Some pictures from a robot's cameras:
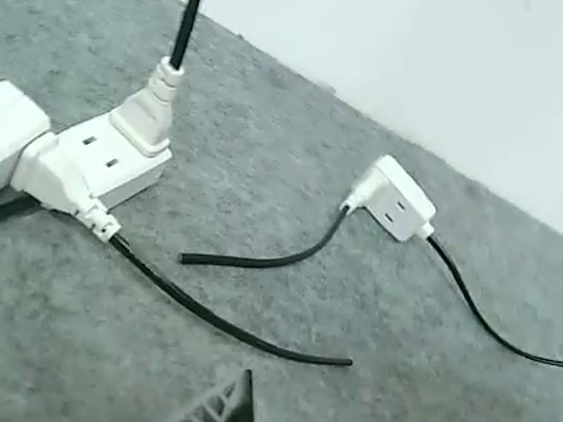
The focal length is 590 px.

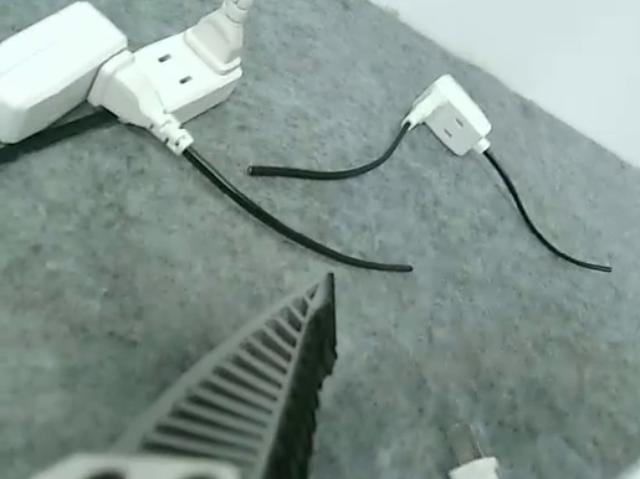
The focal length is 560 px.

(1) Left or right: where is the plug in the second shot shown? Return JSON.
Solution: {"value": "right"}
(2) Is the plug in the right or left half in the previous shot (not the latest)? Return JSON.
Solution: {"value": "right"}
